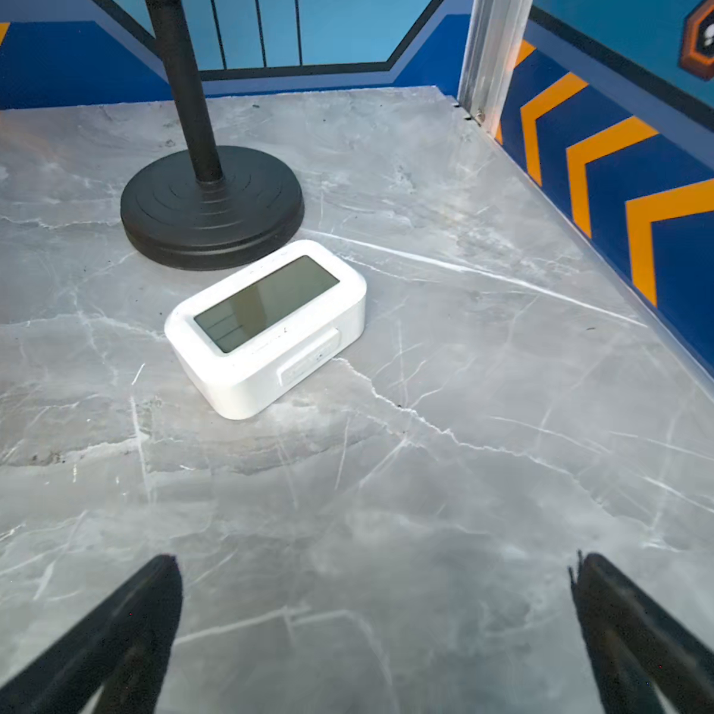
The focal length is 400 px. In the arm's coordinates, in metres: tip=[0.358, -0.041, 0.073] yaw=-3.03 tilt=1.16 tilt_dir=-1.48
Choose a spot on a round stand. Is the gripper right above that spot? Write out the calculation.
Round stand: at (213, 204)
Where the gripper would land: (362, 616)
Offset right in the image ≈ -0.096 m
Offset up in the image ≈ 0.201 m
Image right, in the arm's axes = (cos(yaw), sin(yaw)) = (cos(-3.03), sin(-3.03)) = (-0.994, -0.111)
Image up, in the arm's axes = (-sin(yaw), cos(yaw)) = (0.111, -0.994)
Move = offset right × image right + offset up × image up = -0.096 × (-0.994, -0.111) + 0.201 × (0.111, -0.994) = (0.118, -0.189) m
New position = tip + move = (0.358, -0.041) + (0.118, -0.189) = (0.476, -0.230) m
Distance to move = √(0.118² + (-0.189)²) = 0.223 m
Lined up (within 0.02 m)? 0.223 ≥ 0.02, so no
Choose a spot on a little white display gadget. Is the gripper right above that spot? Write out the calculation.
Little white display gadget: at (253, 333)
Where the gripper would land: (362, 616)
Offset right in the image ≈ -0.051 m
Offset up in the image ≈ 0.094 m
Image right, in the arm's axes = (cos(yaw), sin(yaw)) = (cos(-3.03), sin(-3.03)) = (-0.994, -0.111)
Image up, in the arm's axes = (-sin(yaw), cos(yaw)) = (0.111, -0.994)
Move = offset right × image right + offset up × image up = -0.051 × (-0.994, -0.111) + 0.094 × (0.111, -0.994) = (0.061, -0.088) m
New position = tip + move = (0.358, -0.041) + (0.061, -0.088) = (0.419, -0.129) m
Distance to move = √(0.061² + (-0.088)²) = 0.107 m
Lined up (within 0.02 m)? 0.107 ≥ 0.02, so no
